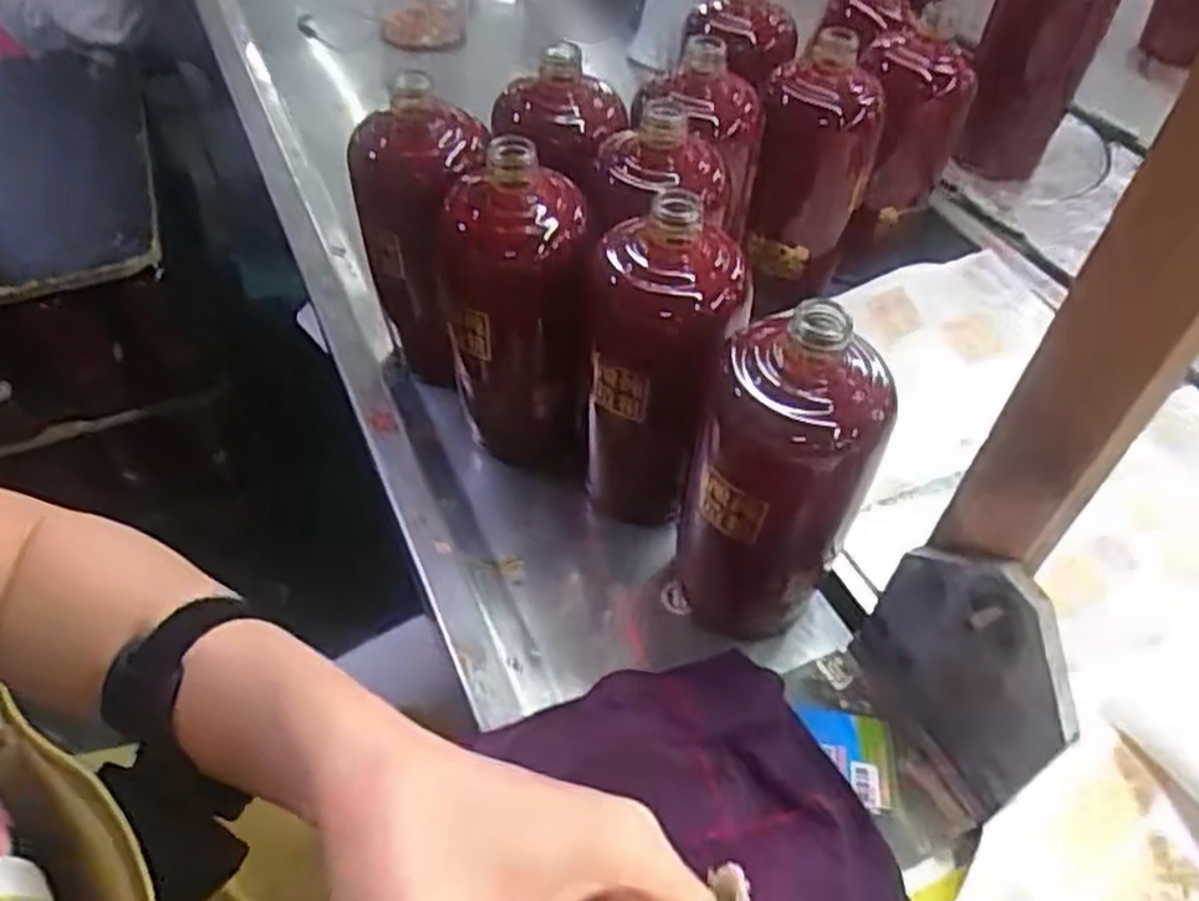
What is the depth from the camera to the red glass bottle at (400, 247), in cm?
52.6
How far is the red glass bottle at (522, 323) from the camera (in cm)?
48.4
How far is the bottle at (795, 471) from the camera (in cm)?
40.5
